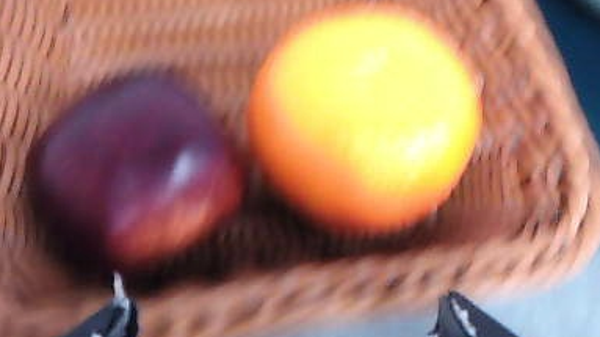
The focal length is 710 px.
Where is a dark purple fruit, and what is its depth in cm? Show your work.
Pixel: (137, 171)
Opposite edges: (54, 230), (212, 118)
Size in the image = √((212 − 54)² + (230 − 118)²) = 194 px
Physical size ≈ 5.7 cm
Depth = focal length × physical size / size in the image = 710 × 5.7 / 194 = 20.9 cm
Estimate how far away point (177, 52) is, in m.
0.29
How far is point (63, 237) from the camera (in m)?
0.21
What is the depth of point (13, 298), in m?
0.19
